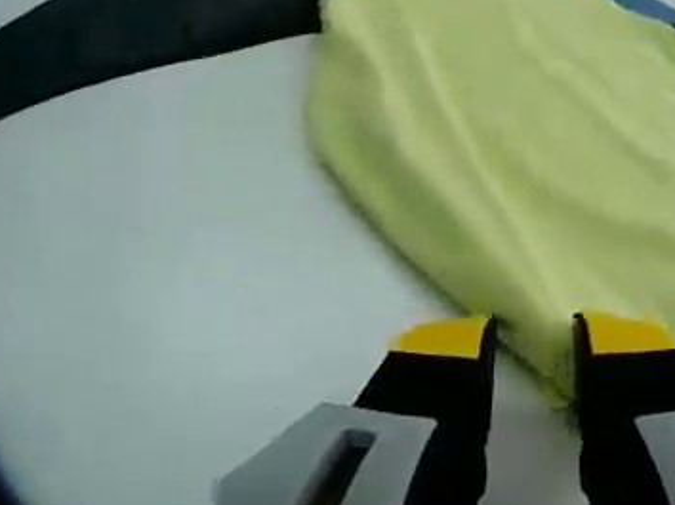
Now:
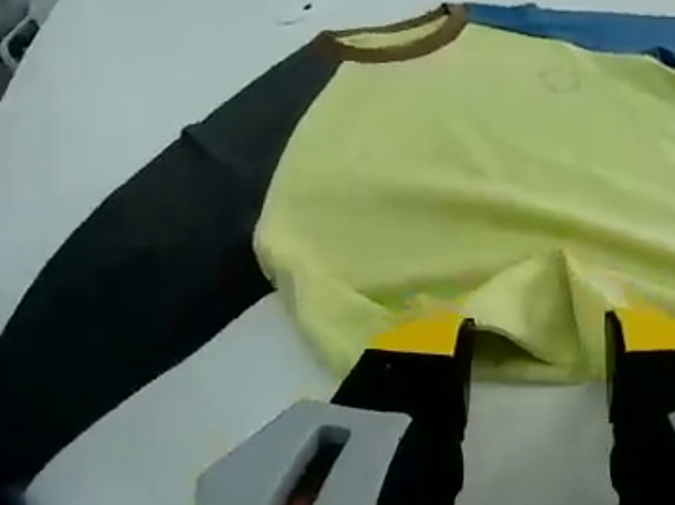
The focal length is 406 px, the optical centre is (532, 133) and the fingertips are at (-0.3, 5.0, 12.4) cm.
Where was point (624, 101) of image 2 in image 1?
[641, 48]
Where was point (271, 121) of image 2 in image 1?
out of view
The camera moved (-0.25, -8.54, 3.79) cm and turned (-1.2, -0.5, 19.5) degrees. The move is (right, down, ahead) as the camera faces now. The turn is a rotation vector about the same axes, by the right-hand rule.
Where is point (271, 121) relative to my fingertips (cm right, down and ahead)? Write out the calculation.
Same point in image 1: out of view, so can't triangulate
Depth by eye ≈ 22.1 cm
Right of the camera ≈ -16.7 cm
Down from the camera ≈ -0.8 cm
From the fingertips = (right, down, depth) - fingertips = (-16.7, -0.8, 22.1) - (-0.3, 5.0, 12.4) = (-16.4, -5.8, 9.7) cm
Between the fingers? no
